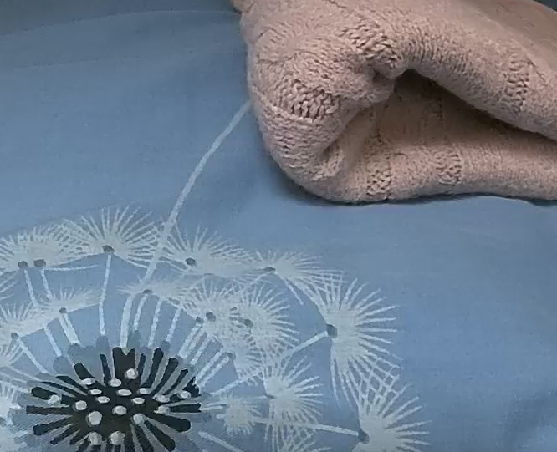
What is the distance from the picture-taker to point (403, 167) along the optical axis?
6.63 inches

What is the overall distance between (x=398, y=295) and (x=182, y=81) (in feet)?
0.463

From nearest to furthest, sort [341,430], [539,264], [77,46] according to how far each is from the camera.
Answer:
[341,430]
[539,264]
[77,46]

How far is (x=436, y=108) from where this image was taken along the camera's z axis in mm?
171

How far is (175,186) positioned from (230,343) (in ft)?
0.210

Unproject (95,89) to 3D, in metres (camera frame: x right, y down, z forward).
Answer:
(-0.078, -0.064, 0.214)

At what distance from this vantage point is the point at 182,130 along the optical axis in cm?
19.1

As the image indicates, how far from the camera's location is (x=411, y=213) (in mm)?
169

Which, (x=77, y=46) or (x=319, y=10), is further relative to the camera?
(x=77, y=46)

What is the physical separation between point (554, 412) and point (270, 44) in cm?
13.1

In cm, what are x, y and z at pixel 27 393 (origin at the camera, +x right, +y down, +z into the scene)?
(-5.7, 3.7, 10.2)

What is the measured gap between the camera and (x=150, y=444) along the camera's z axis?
9.8 centimetres

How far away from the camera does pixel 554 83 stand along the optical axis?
0.507ft

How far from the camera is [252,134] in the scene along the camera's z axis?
193 millimetres

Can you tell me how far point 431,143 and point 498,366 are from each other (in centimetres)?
7.9

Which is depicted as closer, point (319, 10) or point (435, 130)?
point (319, 10)

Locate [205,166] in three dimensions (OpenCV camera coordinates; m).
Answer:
(-0.024, -0.021, 0.174)

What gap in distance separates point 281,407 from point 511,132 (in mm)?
133

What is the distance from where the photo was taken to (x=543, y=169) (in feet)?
0.582

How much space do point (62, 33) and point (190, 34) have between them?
0.076 meters

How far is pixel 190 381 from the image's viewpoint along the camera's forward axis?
0.365 ft

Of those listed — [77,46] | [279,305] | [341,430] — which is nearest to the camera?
[341,430]

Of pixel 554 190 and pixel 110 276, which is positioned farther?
pixel 554 190
